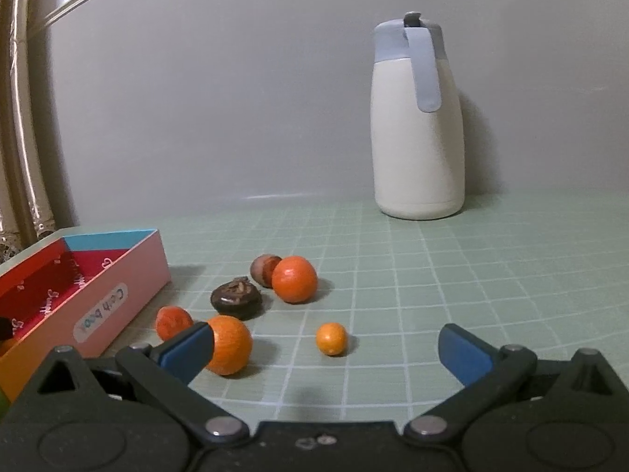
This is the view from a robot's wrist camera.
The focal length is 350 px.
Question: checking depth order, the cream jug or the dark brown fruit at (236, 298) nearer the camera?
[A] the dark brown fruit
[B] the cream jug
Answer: A

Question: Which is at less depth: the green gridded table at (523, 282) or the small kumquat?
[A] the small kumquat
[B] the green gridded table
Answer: A

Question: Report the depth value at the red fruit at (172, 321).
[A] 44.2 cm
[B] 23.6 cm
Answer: B

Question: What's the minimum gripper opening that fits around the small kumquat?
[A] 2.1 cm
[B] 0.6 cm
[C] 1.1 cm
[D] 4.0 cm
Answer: A

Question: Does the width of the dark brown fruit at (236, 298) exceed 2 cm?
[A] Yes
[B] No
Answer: A

